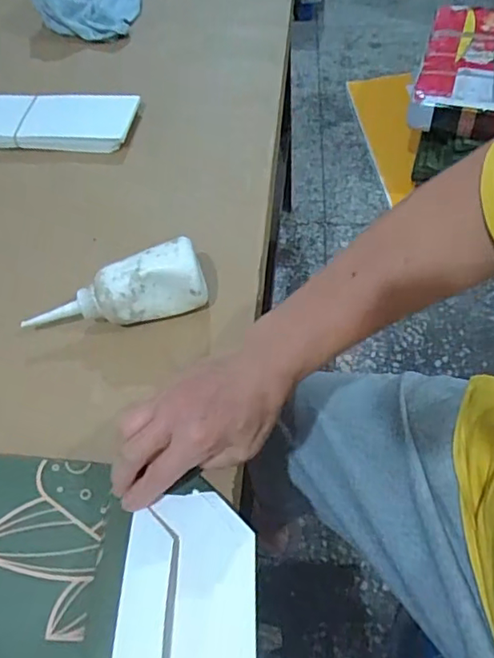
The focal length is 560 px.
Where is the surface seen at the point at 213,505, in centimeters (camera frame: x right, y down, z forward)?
(-2.4, 12.5, 41.0)

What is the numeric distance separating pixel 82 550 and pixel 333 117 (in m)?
1.580

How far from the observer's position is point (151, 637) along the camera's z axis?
0.378m

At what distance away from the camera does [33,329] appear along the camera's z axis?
515mm

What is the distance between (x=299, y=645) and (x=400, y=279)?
80.6 centimetres

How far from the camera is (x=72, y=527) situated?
409mm

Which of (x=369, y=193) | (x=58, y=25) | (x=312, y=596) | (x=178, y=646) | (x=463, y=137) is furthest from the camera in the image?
(x=369, y=193)

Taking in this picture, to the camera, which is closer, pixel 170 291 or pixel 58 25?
pixel 170 291

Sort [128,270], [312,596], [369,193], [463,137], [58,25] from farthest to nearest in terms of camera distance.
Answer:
1. [369,193]
2. [463,137]
3. [312,596]
4. [58,25]
5. [128,270]

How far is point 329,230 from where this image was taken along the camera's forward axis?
4.790 feet

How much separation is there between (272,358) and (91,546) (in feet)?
0.600

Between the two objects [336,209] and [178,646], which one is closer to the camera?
[178,646]

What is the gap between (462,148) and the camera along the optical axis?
1.395 metres

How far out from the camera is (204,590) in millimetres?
384

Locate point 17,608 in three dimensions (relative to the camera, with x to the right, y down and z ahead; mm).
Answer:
(-151, 182, 379)

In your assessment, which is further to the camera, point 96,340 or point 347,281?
point 96,340

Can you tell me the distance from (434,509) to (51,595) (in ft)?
0.955

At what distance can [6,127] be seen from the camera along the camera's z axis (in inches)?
25.99

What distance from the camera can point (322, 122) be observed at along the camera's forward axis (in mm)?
1688

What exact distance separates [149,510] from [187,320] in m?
0.166

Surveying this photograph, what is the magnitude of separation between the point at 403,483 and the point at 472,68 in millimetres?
1292

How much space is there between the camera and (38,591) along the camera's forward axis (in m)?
0.386

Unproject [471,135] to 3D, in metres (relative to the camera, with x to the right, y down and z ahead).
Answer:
(0.558, -0.483, 1.372)
